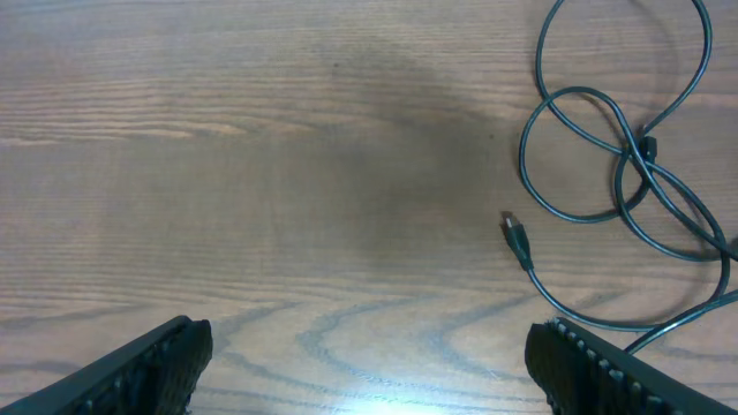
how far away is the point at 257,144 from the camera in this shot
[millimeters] 403 mm
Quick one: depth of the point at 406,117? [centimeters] 40.2 cm
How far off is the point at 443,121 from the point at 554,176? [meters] 0.125 m
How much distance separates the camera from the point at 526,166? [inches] 14.9 in
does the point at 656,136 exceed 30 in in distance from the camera no
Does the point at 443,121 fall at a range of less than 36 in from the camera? yes
